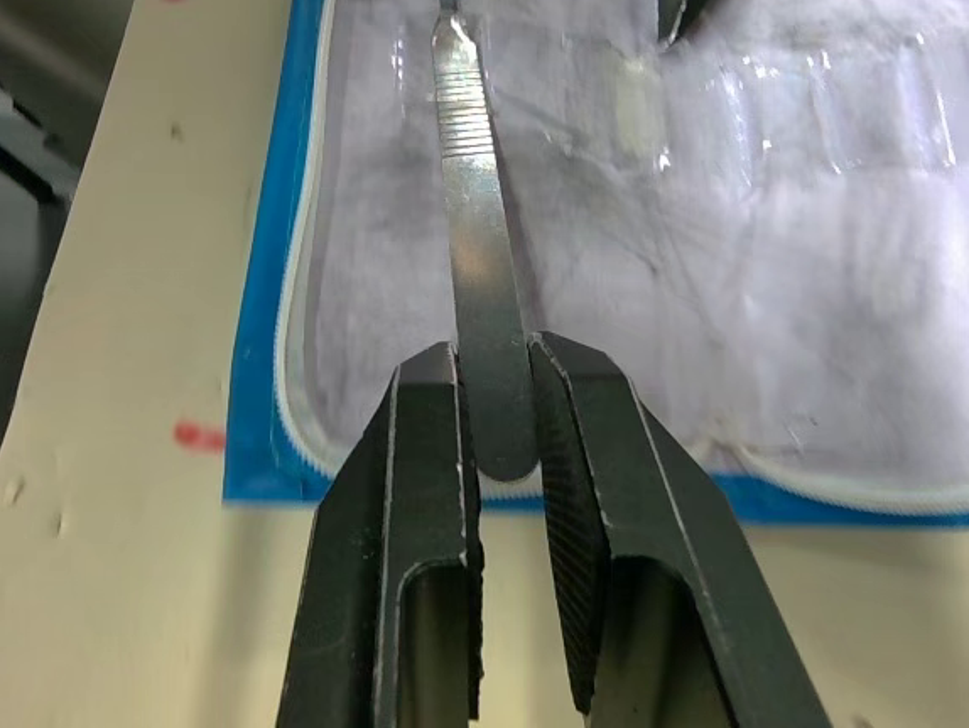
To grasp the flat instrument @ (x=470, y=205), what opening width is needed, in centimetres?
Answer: Probably around 1.1 centimetres.
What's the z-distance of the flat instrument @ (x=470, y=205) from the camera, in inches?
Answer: Looks like 4.8 inches.
